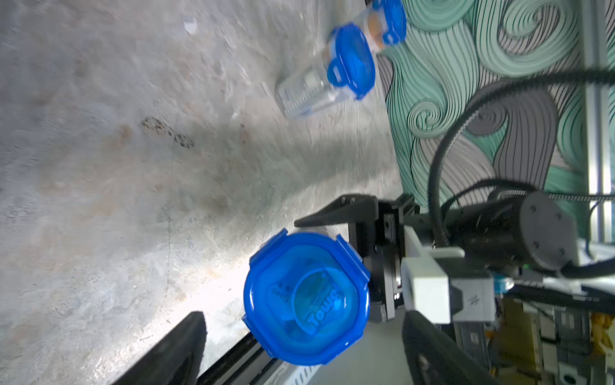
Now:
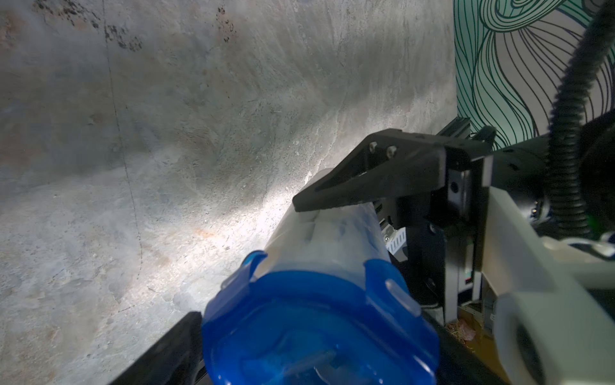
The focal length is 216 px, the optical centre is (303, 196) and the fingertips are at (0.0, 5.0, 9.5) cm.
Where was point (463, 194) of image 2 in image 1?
[391, 229]
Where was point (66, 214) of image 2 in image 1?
[124, 252]
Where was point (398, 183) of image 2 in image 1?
[354, 214]
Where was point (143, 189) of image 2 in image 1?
[178, 237]
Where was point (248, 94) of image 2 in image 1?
[254, 174]
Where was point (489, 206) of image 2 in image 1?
[404, 236]
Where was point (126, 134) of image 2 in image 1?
[174, 198]
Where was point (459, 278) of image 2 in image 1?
[393, 283]
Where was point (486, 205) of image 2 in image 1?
[403, 236]
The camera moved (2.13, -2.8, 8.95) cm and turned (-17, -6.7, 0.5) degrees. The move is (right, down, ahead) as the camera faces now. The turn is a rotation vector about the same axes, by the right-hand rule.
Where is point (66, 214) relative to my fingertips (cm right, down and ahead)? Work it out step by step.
Same point in image 1: (124, 252)
Lens distortion: small
With the camera's turn undone = (124, 252) rotated by (17, 6.7, -0.5) degrees = (168, 186)
Disparity in x = 168 − 66 = 102 px
Pixels from centre = 168 − 303 = -135 px
Depth = (focal length × move right − pixels from centre × move ahead) / disparity = (216 × 2.13 − (-135) × 8.95) / 102 = (460.08 − (-1208.25)) / 102 = 1668.33 / 102 = 16.4 cm
Right of the camera ≈ -18.1 cm
Down from the camera ≈ 1.2 cm
Offset = (right, down, depth) − fingertips = (-18.1, 1.2, 16.4) − (0.0, 5.0, 9.5) = (-18.1, -3.8, 6.9) cm
Would closing now pinch that exact spot? no
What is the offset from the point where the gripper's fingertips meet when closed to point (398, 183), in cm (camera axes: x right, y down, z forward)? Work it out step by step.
Same point in image 1: (354, 214)
Lens distortion: small, but non-square pixels can throw off triangulation
Depth ≈ 11.6 cm
Right of the camera = (x − centre x) × depth / focal length = (398 − 303) × 11.6 / 216 = 5.1 cm
Down from the camera = (y − centre y) × depth / focal length = (183 − 196) × 11.6 / 216 = -0.7 cm
Offset = (right, down, depth) − fingertips = (5.1, -0.7, 11.6) − (0.0, 5.0, 9.5) = (5.1, -5.7, 2.1) cm
Would closing now pinch that exact spot? no
